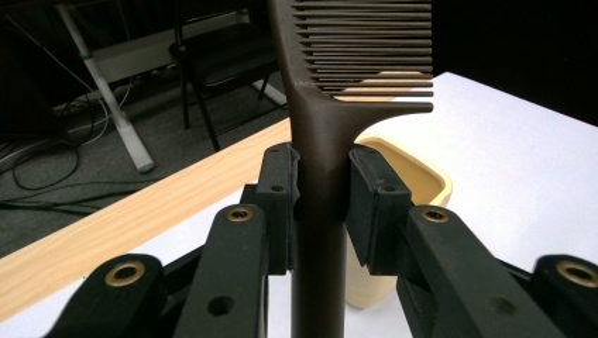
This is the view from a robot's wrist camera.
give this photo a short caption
gripper holding a comb
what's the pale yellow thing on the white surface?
an open-topped container
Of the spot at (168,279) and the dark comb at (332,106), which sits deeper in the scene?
The dark comb at (332,106)
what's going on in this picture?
a black gripper is holding a dark brown comb upright by its handle, with a pale yellow container on the white surface behind it.
